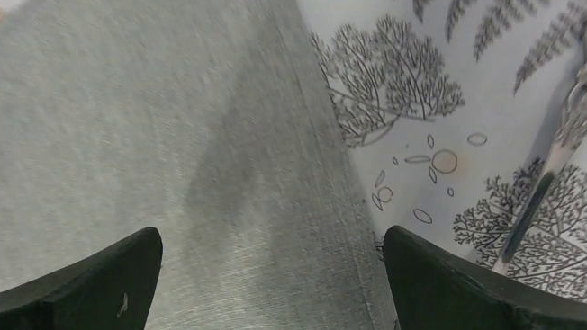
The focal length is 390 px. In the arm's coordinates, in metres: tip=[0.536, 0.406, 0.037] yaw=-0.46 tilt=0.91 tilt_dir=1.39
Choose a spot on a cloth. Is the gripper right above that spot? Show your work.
Cloth: at (130, 114)
Spot straight below the gripper: (289, 228)
Offset right in the picture ≈ -0.081 m
Offset up in the picture ≈ 0.055 m
Picture right, in the arm's axes = (cos(yaw), sin(yaw)) = (cos(-0.46), sin(-0.46)) = (0.896, -0.444)
Picture up, in the arm's axes = (-sin(yaw), cos(yaw)) = (0.444, 0.896)
Move = offset right × picture right + offset up × picture up = -0.081 × (0.896, -0.444) + 0.055 × (0.444, 0.896) = (-0.048, 0.085) m
Target = tip + move = (0.536, 0.406) + (-0.048, 0.085) = (0.488, 0.491) m
Distance to move = √((-0.048)² + 0.085²) = 0.098 m
Lined up (within 0.02 m)? 0.098 ≥ 0.02, so no
